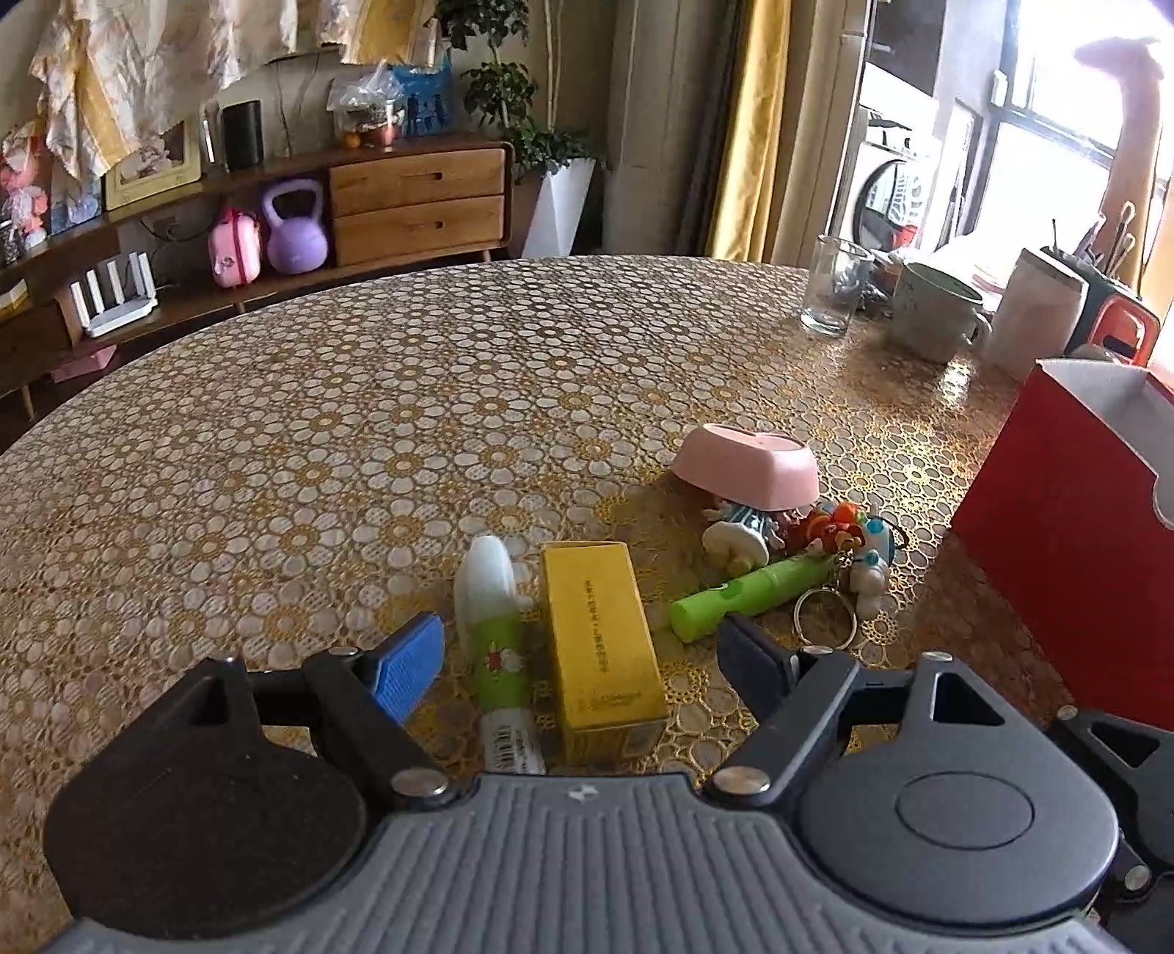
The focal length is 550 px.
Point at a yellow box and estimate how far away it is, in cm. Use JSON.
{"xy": [599, 639], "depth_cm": 16.4}
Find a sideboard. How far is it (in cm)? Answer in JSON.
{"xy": [420, 202], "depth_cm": 129.7}
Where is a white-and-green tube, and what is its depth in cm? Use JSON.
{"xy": [496, 632], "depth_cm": 17.9}
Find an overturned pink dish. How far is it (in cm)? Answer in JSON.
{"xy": [749, 465], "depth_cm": 22.8}
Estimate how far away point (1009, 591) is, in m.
0.219
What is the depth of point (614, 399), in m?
0.322
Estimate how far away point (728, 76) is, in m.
1.220
